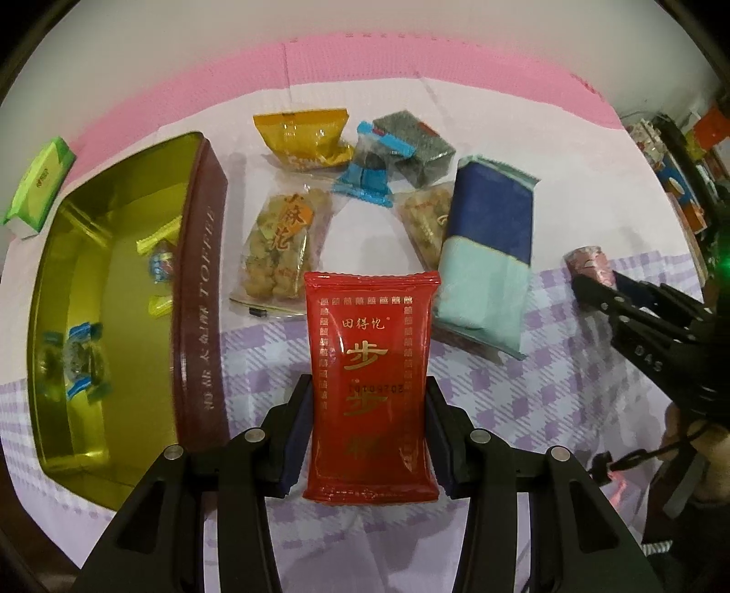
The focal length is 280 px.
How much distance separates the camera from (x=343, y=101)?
210 mm

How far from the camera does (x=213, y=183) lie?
0.154 m

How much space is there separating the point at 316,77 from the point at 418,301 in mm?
284

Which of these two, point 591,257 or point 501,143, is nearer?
point 591,257

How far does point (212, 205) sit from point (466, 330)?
0.169 m

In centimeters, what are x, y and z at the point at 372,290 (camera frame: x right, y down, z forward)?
(0.3, -0.7, 10.5)

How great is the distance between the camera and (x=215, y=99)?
0.701ft

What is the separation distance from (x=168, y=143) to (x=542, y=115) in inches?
15.07

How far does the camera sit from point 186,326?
11.5 cm

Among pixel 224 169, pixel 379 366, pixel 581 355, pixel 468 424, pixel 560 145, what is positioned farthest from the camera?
pixel 560 145

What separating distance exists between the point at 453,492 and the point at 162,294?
19.6cm

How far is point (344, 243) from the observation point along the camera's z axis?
16.9cm

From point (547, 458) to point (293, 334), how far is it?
0.447 feet

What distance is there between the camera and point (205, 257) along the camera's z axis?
14.2cm

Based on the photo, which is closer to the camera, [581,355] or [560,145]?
[581,355]

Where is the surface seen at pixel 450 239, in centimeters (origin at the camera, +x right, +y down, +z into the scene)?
(4.6, -3.8, 14.3)

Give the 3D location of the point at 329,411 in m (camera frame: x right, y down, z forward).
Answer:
(-0.013, 0.039, 0.101)

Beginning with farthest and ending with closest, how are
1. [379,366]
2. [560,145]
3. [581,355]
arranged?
[560,145] > [581,355] > [379,366]

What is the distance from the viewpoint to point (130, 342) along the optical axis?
14.5 cm

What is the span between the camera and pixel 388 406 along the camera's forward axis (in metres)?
0.100

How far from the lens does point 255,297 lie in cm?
15.3

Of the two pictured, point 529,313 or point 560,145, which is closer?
point 529,313

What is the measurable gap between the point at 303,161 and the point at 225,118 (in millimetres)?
125
